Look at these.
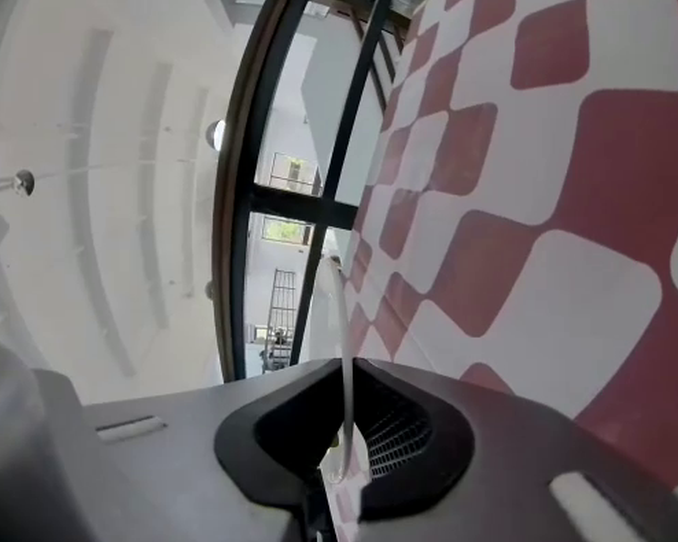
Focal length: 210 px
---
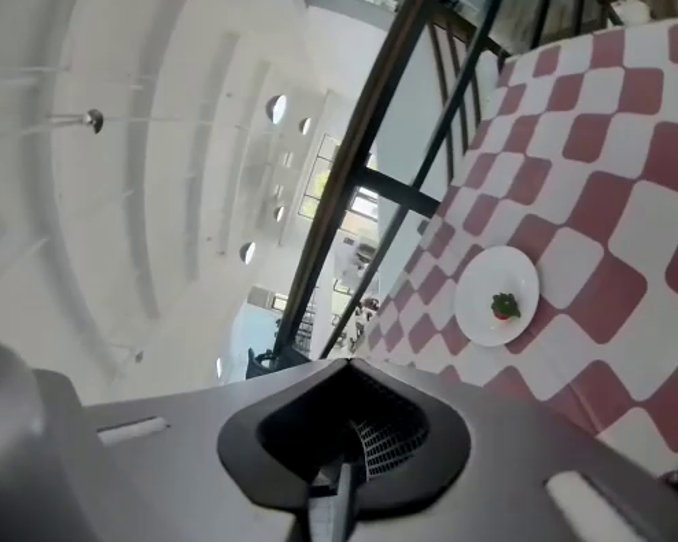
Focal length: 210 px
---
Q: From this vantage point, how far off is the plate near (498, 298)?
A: Relative to the camera, the plate near (498, 298) sits at a depth of 9.6 inches.
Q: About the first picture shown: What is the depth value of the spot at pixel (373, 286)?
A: The distance between the camera and the spot at pixel (373, 286) comes out to 11.3 inches.
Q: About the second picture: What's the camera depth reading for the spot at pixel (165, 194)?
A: The distance between the camera and the spot at pixel (165, 194) comes out to 112.1 inches.
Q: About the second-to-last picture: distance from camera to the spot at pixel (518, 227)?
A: Relative to the camera, the spot at pixel (518, 227) sits at a depth of 4.0 inches.
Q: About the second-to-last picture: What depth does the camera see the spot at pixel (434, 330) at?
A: Seen from the camera, the spot at pixel (434, 330) lies at a depth of 6.6 inches.
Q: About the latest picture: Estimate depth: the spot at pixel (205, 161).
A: Seen from the camera, the spot at pixel (205, 161) lies at a depth of 131.6 inches.
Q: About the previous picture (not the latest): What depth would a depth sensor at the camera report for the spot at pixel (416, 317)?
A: The camera is separated from the spot at pixel (416, 317) by 7.6 inches.
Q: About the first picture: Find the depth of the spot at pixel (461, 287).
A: From the look of it, the spot at pixel (461, 287) is 5.7 inches from the camera.
